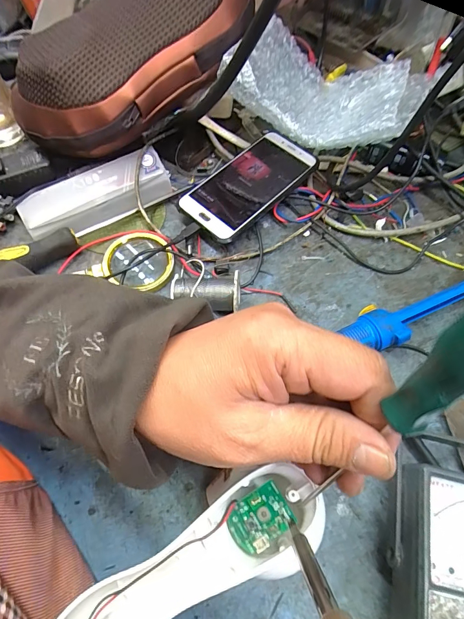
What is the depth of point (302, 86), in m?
0.333
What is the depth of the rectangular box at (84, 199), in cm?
38.5
